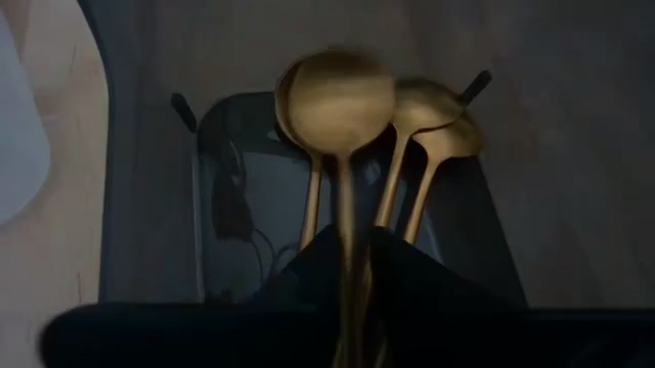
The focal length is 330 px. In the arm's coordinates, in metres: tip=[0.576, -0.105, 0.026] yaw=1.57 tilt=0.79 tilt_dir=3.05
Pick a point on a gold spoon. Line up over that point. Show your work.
Gold spoon: pixel (338, 102)
Spot straight below the gripper: (357, 251)
Offset right in the image ~ -0.007 m
Offset up in the image ~ 0.053 m
Image right, in the arm's axes = (cos(yaw), sin(yaw)) = (cos(1.57), sin(1.57)) = (0.001, 1.000)
Image up, in the arm's axes = (-sin(yaw), cos(yaw)) = (-1.000, 0.001)
Move = offset right * image right + offset up * image up = -0.007 * (0.001, 1.000) + 0.053 * (-1.000, 0.001) = (-0.053, -0.007) m
New position = tip + move = (0.576, -0.105) + (-0.053, -0.007) = (0.523, -0.112) m
Distance to move = sqrt((-0.053)**2 + (-0.007)**2) = 0.053 m
Lined up before moving (within 0.02 m)? 0.053 >= 0.02, so no
